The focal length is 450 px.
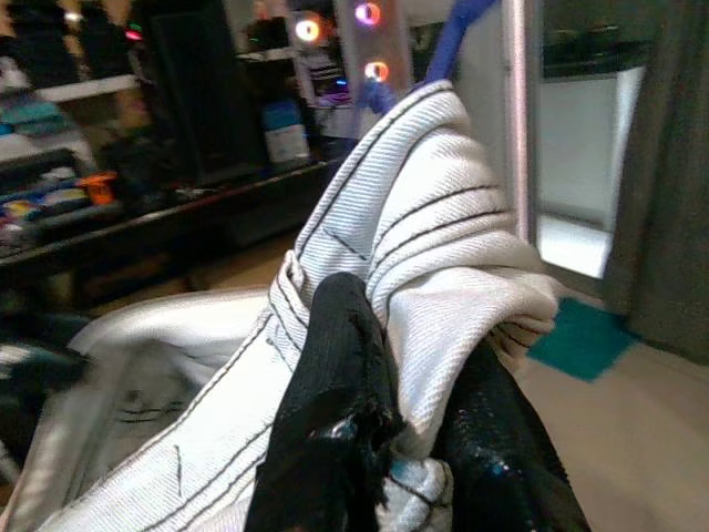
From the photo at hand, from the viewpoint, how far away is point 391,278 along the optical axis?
3.21 inches

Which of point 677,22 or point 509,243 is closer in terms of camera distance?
point 509,243

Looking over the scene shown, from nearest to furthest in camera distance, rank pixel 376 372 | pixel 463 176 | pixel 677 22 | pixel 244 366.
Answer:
1. pixel 376 372
2. pixel 463 176
3. pixel 244 366
4. pixel 677 22

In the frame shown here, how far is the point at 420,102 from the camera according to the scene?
10.0 cm

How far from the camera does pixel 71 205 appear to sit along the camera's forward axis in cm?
103.1

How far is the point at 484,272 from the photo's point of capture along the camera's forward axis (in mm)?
79

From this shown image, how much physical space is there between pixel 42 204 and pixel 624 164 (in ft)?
4.508

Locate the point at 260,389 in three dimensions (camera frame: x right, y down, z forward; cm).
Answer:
(-2.4, 3.3, 11.3)

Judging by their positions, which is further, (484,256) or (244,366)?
(244,366)

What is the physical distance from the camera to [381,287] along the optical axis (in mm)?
82

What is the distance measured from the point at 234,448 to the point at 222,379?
0.020 metres

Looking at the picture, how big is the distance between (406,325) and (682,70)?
1.152m

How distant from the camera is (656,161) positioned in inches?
39.29

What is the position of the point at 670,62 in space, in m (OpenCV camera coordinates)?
(0.665, -0.417, 0.925)

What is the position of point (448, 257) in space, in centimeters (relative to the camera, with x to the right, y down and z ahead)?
(1.6, -0.1, 7.7)

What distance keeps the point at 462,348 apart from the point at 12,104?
1478 millimetres

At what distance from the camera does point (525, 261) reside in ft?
0.277

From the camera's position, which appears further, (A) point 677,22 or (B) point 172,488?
(A) point 677,22

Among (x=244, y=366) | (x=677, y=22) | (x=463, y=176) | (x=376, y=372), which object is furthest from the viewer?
(x=677, y=22)

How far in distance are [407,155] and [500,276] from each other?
0.105 ft

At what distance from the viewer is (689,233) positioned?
983 millimetres

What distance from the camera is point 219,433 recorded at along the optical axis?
113 millimetres
